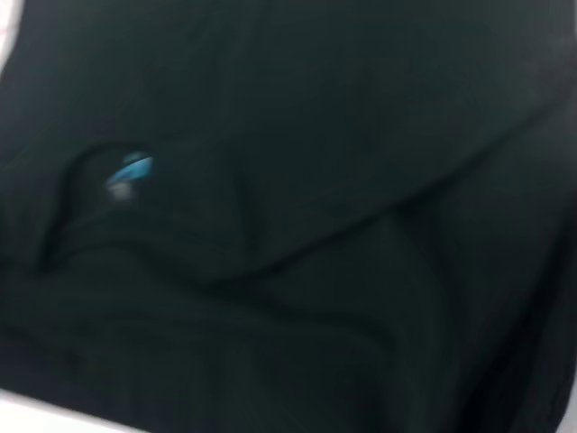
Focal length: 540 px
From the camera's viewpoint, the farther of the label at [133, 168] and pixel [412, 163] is the label at [133, 168].
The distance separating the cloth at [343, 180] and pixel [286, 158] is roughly 4.3 cm.
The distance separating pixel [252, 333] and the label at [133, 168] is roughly 16.4 cm.
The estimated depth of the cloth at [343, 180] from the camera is 28.9 cm.
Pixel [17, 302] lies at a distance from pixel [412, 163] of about 28.8 cm.
